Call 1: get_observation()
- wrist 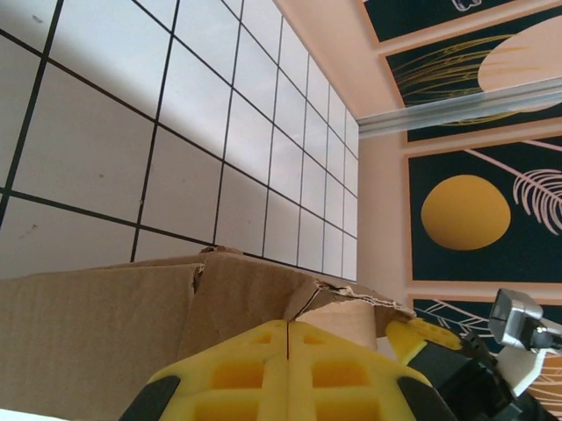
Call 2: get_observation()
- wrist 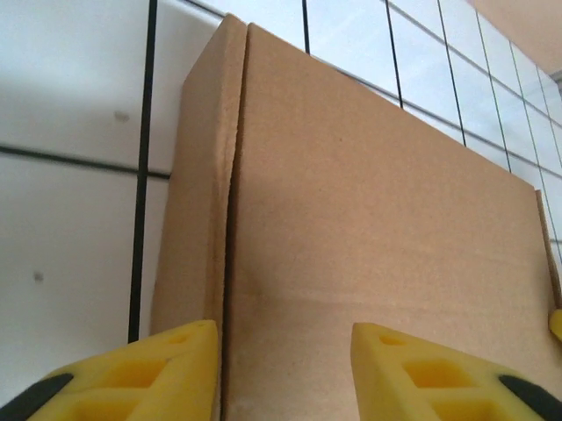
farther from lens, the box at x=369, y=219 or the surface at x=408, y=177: surface at x=408, y=177
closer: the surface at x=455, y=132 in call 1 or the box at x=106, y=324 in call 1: box at x=106, y=324 in call 1
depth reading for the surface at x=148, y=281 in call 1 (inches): 6
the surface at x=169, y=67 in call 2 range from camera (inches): 7
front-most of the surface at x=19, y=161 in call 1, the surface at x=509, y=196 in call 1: surface at x=19, y=161 in call 1
